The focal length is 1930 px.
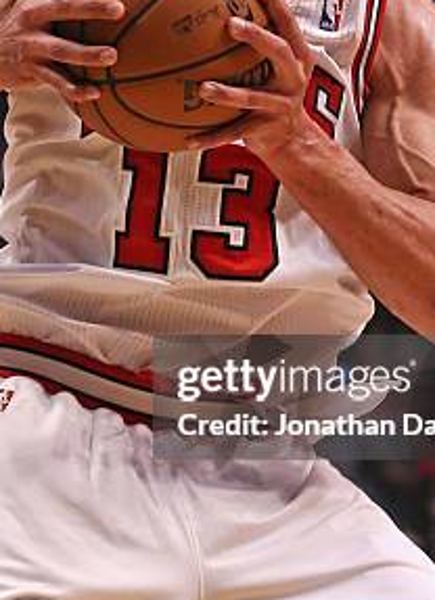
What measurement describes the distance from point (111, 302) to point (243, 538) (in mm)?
413

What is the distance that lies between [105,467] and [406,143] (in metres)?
0.70

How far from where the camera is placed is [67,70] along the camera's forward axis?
8.70ft

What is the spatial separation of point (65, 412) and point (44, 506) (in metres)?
0.17

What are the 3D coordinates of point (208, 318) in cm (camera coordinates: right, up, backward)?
(-1, -3, -301)

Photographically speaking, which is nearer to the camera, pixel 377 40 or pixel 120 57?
pixel 120 57

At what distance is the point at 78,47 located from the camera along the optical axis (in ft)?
8.52

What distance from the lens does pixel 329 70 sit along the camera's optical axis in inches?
122

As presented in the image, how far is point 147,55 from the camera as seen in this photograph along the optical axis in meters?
2.62

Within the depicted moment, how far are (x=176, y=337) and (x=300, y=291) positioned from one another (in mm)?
209

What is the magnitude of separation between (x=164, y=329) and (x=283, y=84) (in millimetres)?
555

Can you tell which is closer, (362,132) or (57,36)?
(57,36)

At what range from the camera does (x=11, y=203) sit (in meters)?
3.11

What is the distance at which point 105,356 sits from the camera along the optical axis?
300 cm

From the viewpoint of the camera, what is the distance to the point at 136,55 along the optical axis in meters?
2.62

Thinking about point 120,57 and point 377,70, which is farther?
point 377,70

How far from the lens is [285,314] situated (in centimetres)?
306

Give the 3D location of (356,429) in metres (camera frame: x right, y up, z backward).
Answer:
(0.24, -0.22, -3.38)

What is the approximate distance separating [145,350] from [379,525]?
1.49ft

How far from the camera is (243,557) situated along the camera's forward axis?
2.91m

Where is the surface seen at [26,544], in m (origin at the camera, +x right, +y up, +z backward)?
(-0.27, -0.35, -2.79)
